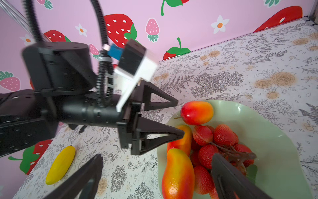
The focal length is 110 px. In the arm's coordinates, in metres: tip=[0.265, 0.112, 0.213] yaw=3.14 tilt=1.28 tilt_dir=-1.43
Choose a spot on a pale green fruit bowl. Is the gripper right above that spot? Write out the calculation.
Pale green fruit bowl: at (275, 137)
Where the gripper would land: (187, 183)
Error right in the image ~ 0.146 m
Error up in the image ~ 0.050 m
Image right, in the arm's axes = (cos(yaw), sin(yaw)) = (cos(3.14), sin(3.14)) = (-1.000, 0.002)
Image up, in the arm's axes = (-sin(yaw), cos(yaw)) = (-0.002, -1.000)
Move = error right * image right + error up * image up = 0.146 * (-1.000, 0.002) + 0.050 * (-0.002, -1.000) = (-0.146, -0.050) m
New position = tip + move = (0.265, 0.112) + (-0.146, -0.050) = (0.119, 0.062) m
Length of the move = sqrt((-0.146)**2 + (-0.050)**2) = 0.154 m
Lined up (within 0.02 m)? 0.154 >= 0.02, so no
